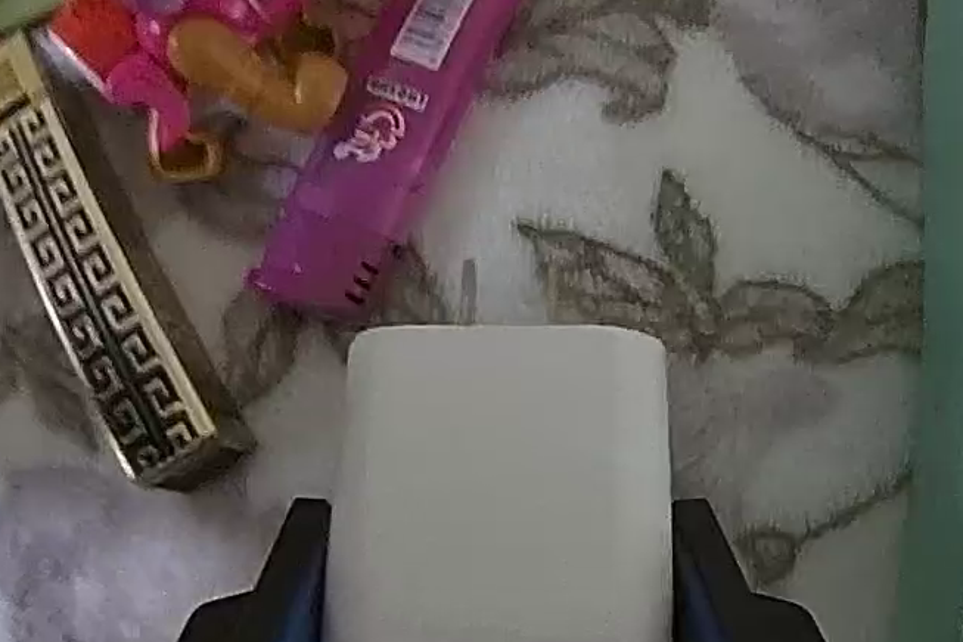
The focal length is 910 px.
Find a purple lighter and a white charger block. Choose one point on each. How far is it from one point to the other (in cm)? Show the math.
Purple lighter: at (416, 102), depth ≈ 13.8 cm
White charger block: at (497, 486), depth ≈ 10.6 cm
Gap across the image ≈ 5.3 cm
Depth gap = 13.8 - 10.6 = 3.2 cm
Total distance = sqrt(gap across the image^2 + depth gap^2) = sqrt(5.3^2 + 3.2^2) = 6.2 cm
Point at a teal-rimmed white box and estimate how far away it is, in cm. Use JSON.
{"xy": [932, 132], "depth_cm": 13.2}
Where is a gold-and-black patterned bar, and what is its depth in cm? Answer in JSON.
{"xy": [99, 264], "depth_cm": 12.6}
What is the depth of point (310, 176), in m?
0.136
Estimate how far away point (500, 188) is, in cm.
14.4
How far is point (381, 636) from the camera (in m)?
0.102
